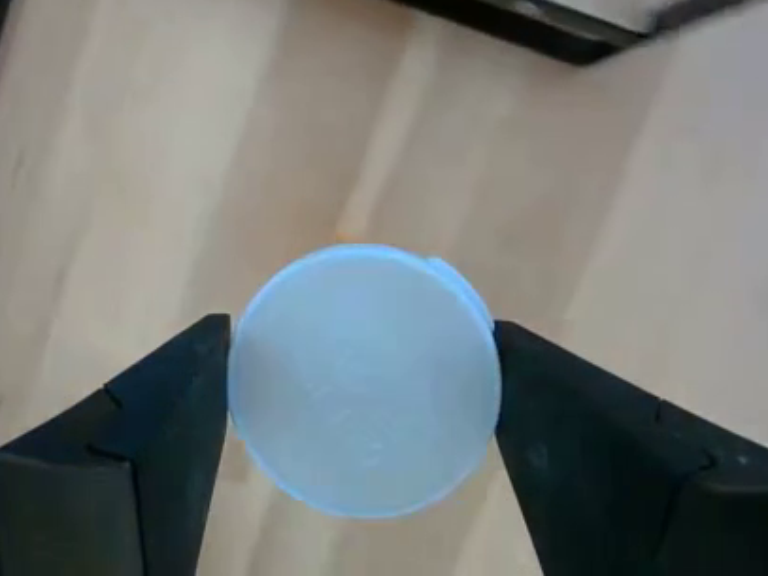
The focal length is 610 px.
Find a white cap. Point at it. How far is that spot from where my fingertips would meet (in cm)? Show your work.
Where the fingertips would meet: at (367, 348), depth: about 11.0 cm
White cap: at (367, 380), depth: about 9.8 cm
Forward = object depth - fingertip depth = 9.8 - 11.0 = -1.2 cm
Right of the fingertips: about -0.1 cm
Down from the fingertips: about 0.3 cm
Total distance = sqrt(forward^2 + right^2 + down^2) = sqrt((-1.2)^2 + (-0.1)^2 + 0.3^2) = 1.2 cm
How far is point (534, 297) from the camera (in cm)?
23.6
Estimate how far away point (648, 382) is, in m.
0.239
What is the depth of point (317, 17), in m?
0.226
